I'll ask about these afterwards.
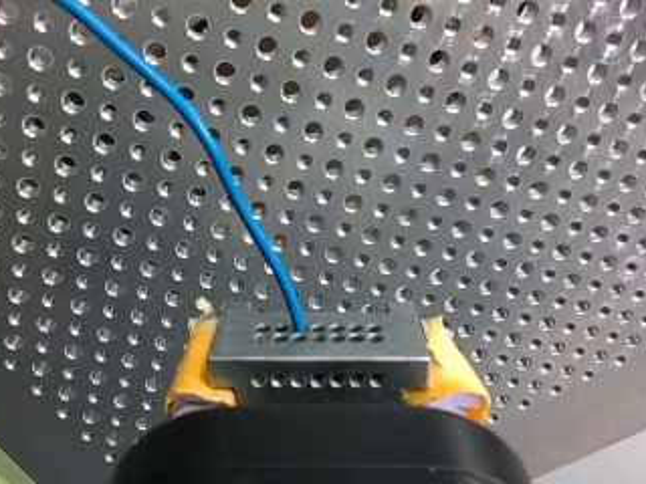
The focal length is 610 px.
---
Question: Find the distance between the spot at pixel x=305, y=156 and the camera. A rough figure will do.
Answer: As far as I can tell, the spot at pixel x=305, y=156 is 28 centimetres from the camera.

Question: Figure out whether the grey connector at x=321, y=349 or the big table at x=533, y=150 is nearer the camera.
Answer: In the comparison between the big table at x=533, y=150 and the grey connector at x=321, y=349, the closer to the camera is the grey connector.

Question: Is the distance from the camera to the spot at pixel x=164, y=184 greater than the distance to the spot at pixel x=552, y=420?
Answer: Nope

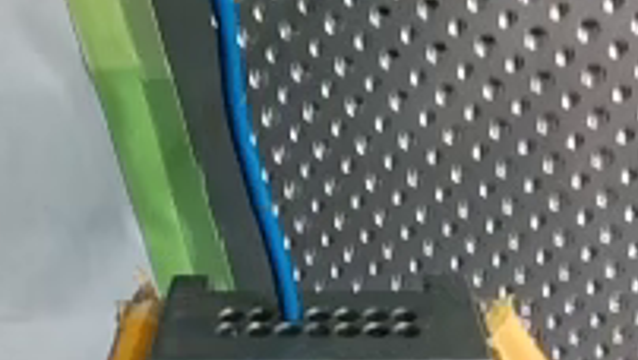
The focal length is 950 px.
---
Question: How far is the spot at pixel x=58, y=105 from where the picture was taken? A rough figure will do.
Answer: The camera depth at the spot at pixel x=58, y=105 is 46 centimetres.

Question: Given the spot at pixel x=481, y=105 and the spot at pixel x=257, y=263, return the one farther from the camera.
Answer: Comparing the spot at pixel x=257, y=263 and the spot at pixel x=481, y=105, the more distant object is the spot at pixel x=257, y=263.

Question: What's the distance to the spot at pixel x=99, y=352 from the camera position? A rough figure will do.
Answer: From where the picture was taken, the spot at pixel x=99, y=352 is about 54 centimetres away.

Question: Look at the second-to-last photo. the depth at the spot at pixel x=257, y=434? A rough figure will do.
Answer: The camera's distance to the spot at pixel x=257, y=434 comes out to 8 centimetres.

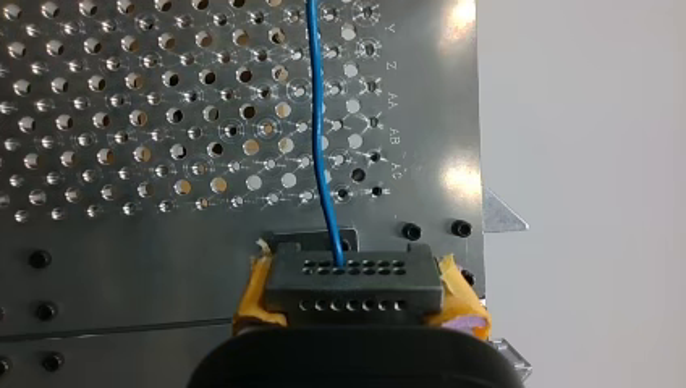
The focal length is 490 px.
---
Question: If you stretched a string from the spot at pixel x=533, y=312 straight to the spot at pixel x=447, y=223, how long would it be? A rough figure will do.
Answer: Straight-line distance, the spot at pixel x=533, y=312 to the spot at pixel x=447, y=223: 10 centimetres.

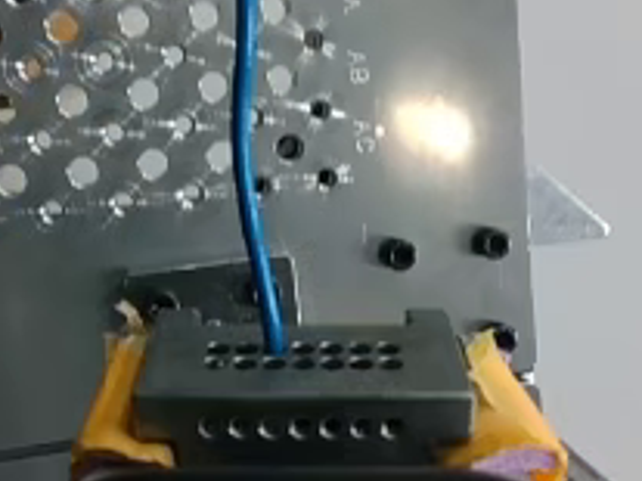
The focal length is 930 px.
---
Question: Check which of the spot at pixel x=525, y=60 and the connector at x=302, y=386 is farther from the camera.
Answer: For the spot at pixel x=525, y=60 versus the connector at x=302, y=386, the deeper object is the spot at pixel x=525, y=60.

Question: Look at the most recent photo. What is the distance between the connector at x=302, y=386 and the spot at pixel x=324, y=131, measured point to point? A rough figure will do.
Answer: A straight line from the connector at x=302, y=386 to the spot at pixel x=324, y=131 would be 17 centimetres long.

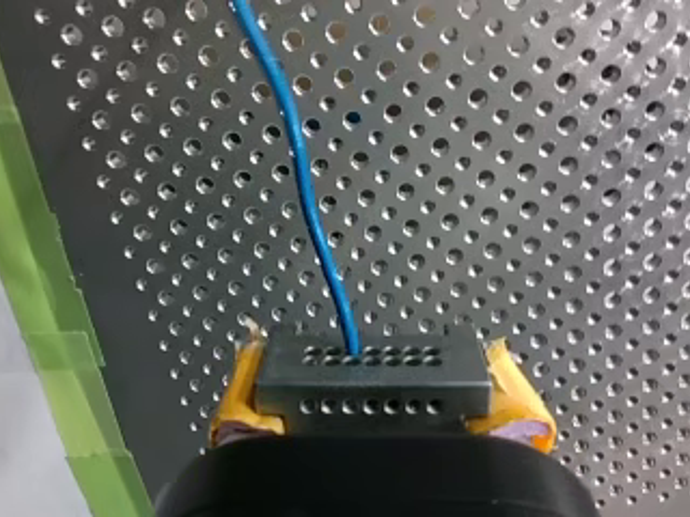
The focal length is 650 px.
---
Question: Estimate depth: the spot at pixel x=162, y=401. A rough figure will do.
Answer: The spot at pixel x=162, y=401 has a depth from the camera of 39 centimetres.

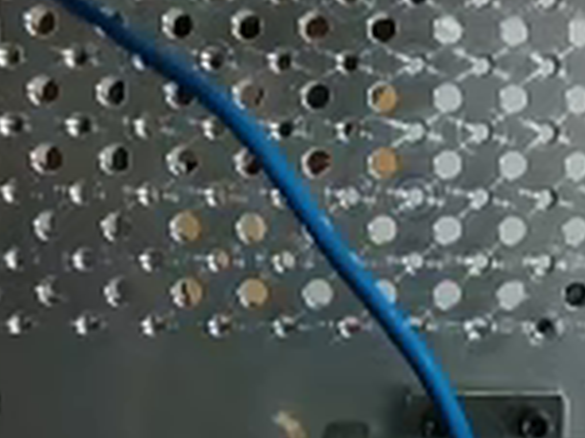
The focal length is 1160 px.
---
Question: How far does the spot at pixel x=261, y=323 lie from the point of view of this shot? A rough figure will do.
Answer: The camera's distance to the spot at pixel x=261, y=323 comes out to 36 centimetres.

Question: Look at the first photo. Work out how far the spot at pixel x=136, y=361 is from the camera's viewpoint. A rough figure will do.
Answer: From where the picture was taken, the spot at pixel x=136, y=361 is about 32 centimetres away.

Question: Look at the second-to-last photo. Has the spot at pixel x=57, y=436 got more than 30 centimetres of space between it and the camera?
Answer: Yep

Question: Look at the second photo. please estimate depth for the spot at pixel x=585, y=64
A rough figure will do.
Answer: The spot at pixel x=585, y=64 sits 39 centimetres from the camera.

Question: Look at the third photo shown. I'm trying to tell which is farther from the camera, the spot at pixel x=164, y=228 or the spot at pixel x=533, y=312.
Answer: Comparing the spot at pixel x=164, y=228 with the spot at pixel x=533, y=312, the object at greater depth is the spot at pixel x=533, y=312.

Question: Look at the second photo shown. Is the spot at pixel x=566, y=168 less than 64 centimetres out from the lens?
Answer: Yep

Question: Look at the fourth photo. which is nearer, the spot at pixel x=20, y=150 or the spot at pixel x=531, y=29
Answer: Between the spot at pixel x=20, y=150 and the spot at pixel x=531, y=29, the lens is nearest to the spot at pixel x=20, y=150.

